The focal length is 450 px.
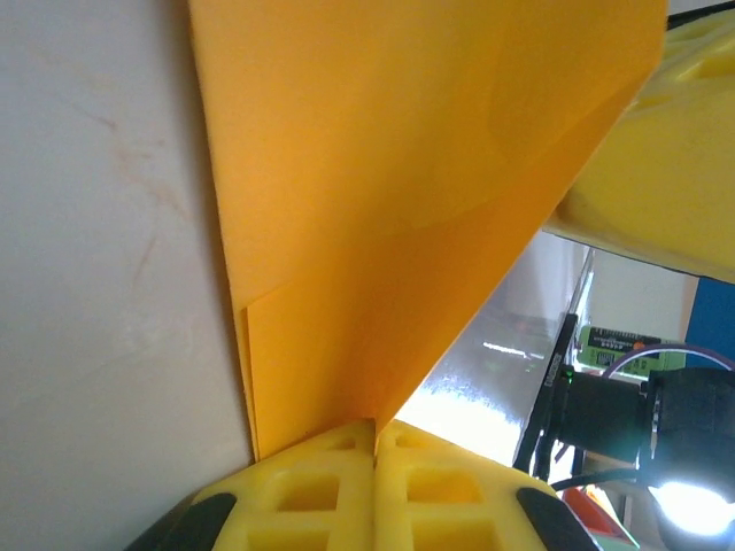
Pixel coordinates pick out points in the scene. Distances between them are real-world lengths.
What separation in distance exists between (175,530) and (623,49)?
93mm

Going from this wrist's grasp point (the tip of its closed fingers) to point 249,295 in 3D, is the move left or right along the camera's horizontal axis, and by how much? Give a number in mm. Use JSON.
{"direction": "left", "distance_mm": 20}

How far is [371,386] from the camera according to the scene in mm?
92

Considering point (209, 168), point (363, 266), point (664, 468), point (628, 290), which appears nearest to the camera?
point (209, 168)

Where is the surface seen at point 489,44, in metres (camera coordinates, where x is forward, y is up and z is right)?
(0.071, 0.036, 0.019)

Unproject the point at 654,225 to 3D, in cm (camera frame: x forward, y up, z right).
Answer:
(7.0, 0.8, 4.5)

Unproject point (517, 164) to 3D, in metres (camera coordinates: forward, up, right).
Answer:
(0.076, 0.019, 0.025)

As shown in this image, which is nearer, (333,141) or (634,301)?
(333,141)

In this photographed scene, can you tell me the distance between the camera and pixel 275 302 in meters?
0.073

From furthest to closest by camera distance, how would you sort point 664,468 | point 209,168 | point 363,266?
point 664,468 > point 363,266 > point 209,168

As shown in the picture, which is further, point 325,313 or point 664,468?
point 664,468

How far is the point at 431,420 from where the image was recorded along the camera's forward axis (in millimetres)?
157

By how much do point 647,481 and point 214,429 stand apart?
0.358 metres

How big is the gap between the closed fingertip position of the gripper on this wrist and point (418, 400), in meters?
0.052

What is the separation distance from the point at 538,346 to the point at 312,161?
0.944ft

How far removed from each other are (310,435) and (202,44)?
68 mm

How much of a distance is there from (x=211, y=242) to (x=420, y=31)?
1.79 inches

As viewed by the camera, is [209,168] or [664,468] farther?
[664,468]

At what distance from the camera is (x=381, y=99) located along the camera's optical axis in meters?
0.072

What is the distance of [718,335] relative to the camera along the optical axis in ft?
1.926

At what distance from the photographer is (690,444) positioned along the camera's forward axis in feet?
0.991

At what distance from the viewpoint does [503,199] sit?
0.078 m

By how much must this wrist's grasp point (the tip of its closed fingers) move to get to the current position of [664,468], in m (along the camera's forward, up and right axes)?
(0.215, -0.099, 0.203)

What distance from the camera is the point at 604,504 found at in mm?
688

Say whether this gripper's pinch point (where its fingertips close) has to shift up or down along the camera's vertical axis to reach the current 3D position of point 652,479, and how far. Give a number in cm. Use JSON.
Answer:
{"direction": "down", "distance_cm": 11.0}

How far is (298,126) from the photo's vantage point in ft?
0.219
